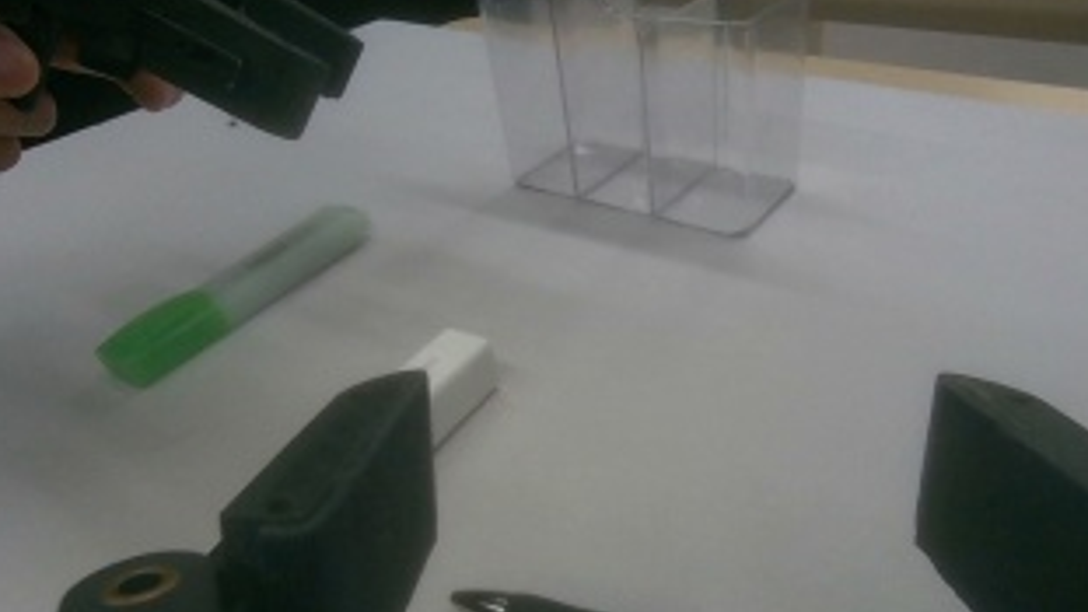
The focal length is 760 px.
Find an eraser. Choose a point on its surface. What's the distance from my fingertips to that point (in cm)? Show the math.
Where the fingertips would meet: pixel (667, 411), depth ≈ 11.2 cm
Eraser: pixel (456, 358), depth ≈ 23.7 cm
Forward = object depth - fingertip depth = 23.7 - 11.2 = 12.5 cm
Right of the fingertips ≈ -5.6 cm
Down from the fingertips ≈ -0.9 cm
Distance = sqrt(forward^2 + right^2 + down^2) = sqrt(12.5^2 + (-5.6)^2 + (-0.9)^2) = 13.7 cm
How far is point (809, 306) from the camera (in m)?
0.276
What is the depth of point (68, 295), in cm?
33.2
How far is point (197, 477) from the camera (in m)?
0.236
